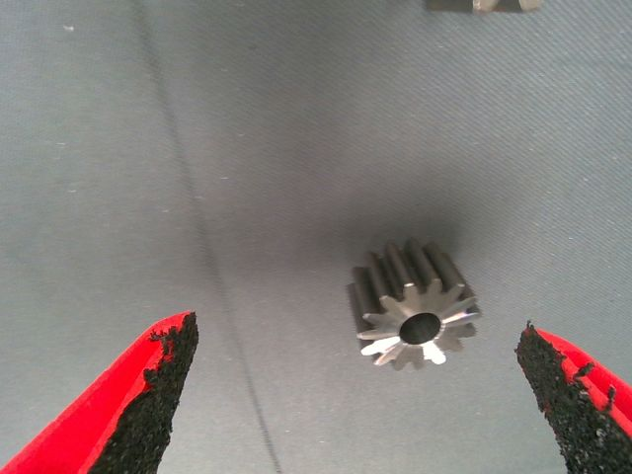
Q1. Could you tell me the width of the gear near [415, 316]?
A1. approx. 1.5 inches

